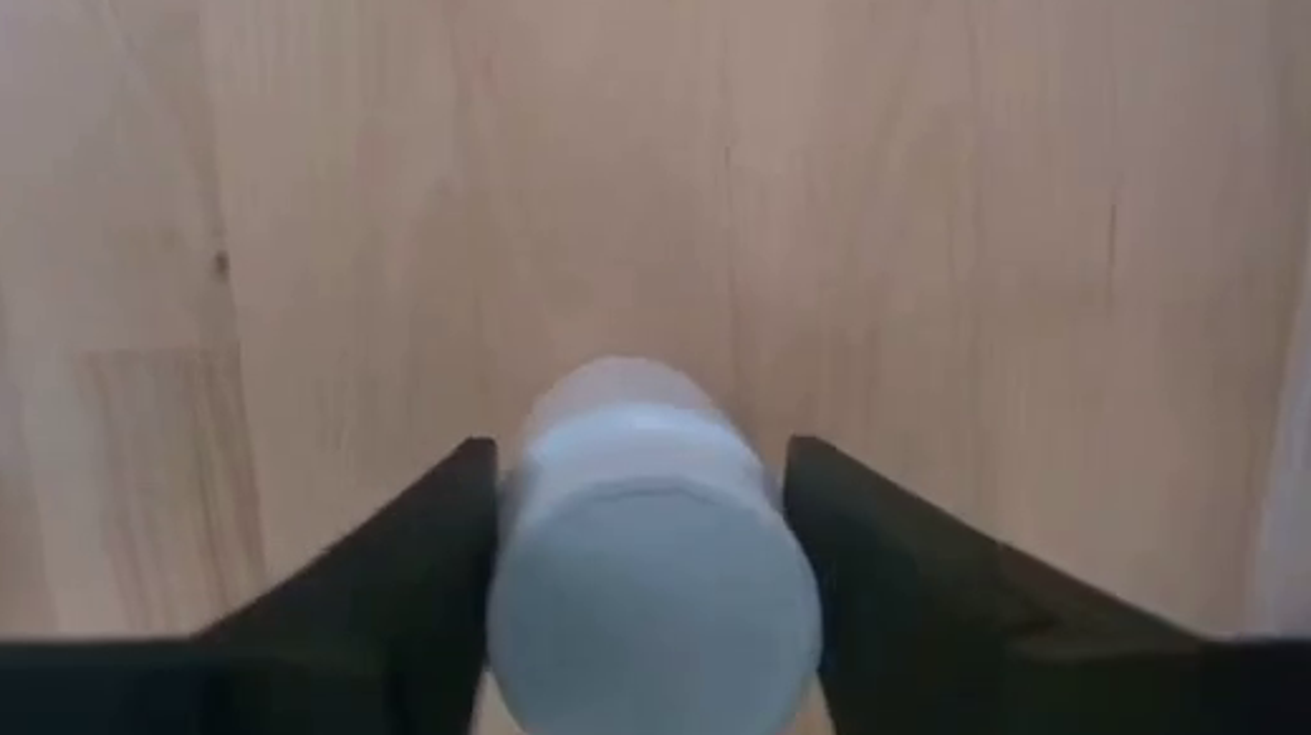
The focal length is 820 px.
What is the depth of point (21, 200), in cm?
15.3
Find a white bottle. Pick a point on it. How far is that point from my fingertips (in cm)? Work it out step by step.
Where the fingertips would meet: pixel (633, 495), depth ≈ 10.9 cm
White bottle: pixel (658, 615), depth ≈ 8.2 cm
Ahead = object depth − fingertip depth = 8.2 − 10.9 = -2.7 cm
Right of the fingertips ≈ 0.0 cm
Down from the fingertips ≈ 0.7 cm
Distance = √(ahead² + right² + down²) = √((-2.7)² + 0.0² + 0.7²) = 2.8 cm
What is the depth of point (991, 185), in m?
0.139
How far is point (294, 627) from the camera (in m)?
0.060
